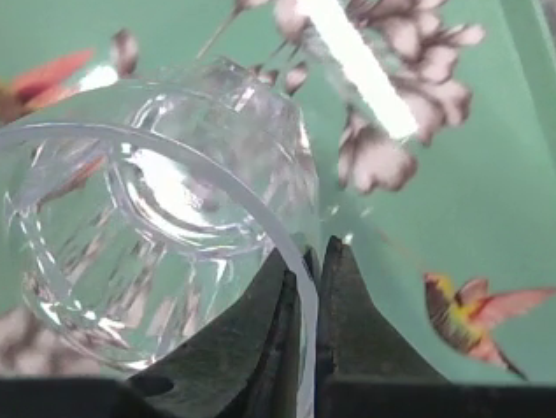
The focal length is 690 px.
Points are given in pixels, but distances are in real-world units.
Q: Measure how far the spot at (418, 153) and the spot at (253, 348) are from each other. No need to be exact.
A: 20 cm.
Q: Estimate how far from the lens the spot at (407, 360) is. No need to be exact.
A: 8 cm.
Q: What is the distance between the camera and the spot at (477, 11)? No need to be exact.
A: 27 cm.
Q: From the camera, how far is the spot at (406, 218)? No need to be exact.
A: 28 cm.
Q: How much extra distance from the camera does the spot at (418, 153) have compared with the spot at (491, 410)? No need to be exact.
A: 24 cm.
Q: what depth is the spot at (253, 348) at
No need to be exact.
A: 9 cm.
